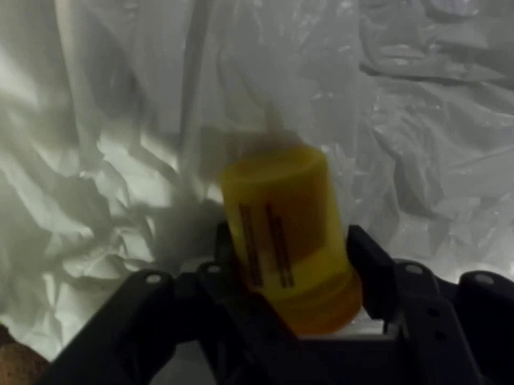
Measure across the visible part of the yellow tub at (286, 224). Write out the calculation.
True span ≈ 3.6 cm
Edges: (237, 256), (341, 229)
Apparent span = √((341 − 237)² + (256 − 229)²) = 107 px
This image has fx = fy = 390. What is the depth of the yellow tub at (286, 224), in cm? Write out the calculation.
Distance from the camera = focal length × true span ÷ apparent span = 390 × 3.6 ÷ 107 = 13.1 cm
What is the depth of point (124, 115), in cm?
13.9
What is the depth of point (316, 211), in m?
0.12
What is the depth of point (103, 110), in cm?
13.6
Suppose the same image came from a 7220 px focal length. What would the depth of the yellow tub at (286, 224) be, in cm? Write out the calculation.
Distance from the camera = focal length × true span ÷ apparent span = 7220 × 3.6 ÷ 107 = 242.9 cm
